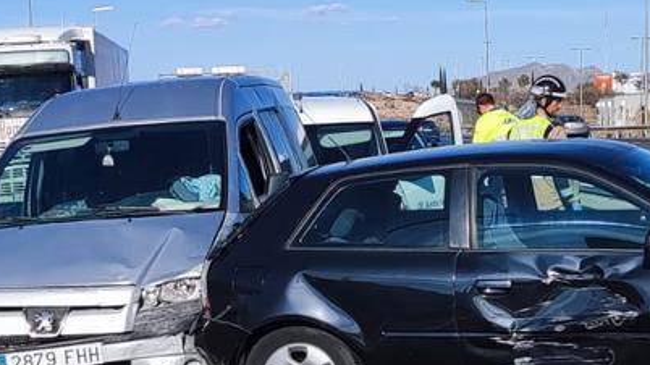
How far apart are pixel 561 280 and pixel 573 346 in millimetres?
309

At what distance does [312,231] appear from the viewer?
643 centimetres

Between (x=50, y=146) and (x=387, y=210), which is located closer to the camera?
(x=387, y=210)

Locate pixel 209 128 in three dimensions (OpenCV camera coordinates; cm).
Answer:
(-76, -35, 835)

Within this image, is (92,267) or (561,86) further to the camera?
(561,86)

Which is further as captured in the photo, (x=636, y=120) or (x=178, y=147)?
(x=636, y=120)

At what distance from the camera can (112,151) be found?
8.30 m

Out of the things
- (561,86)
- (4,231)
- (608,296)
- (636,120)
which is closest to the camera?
(608,296)

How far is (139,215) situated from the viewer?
24.6ft

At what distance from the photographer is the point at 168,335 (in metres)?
6.38

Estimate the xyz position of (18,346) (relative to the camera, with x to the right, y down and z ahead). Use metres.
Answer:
(-1.54, 0.83, 6.39)

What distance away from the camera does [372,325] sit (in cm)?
610

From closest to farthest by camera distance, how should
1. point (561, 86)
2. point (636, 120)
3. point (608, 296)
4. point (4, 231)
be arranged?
point (608, 296)
point (4, 231)
point (561, 86)
point (636, 120)

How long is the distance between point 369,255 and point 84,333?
1.48m

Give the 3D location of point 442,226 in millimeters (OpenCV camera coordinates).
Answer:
(575, 218, 6187)

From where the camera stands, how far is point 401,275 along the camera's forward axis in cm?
610

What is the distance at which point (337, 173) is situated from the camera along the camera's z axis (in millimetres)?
6602

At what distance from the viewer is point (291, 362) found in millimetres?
6257

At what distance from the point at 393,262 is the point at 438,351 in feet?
1.63

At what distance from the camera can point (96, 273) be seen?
21.2 feet

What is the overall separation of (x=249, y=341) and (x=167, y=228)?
3.54ft

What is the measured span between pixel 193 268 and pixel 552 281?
1.91 m

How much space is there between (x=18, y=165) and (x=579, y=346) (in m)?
4.10
